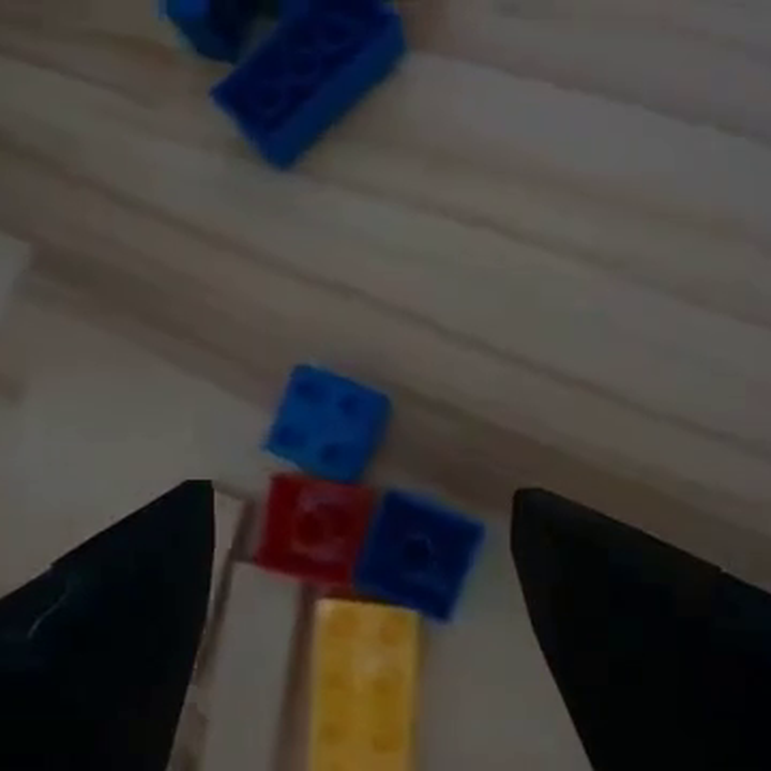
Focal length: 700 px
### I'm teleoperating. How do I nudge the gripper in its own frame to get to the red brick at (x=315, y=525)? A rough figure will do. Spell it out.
seven millimetres left; sixty-four millimetres down; ninety-nine millimetres forward

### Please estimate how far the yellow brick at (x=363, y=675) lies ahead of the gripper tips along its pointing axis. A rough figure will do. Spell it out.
seventy-six millimetres

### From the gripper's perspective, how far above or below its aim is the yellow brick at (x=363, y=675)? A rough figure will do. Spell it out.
one hundred four millimetres down

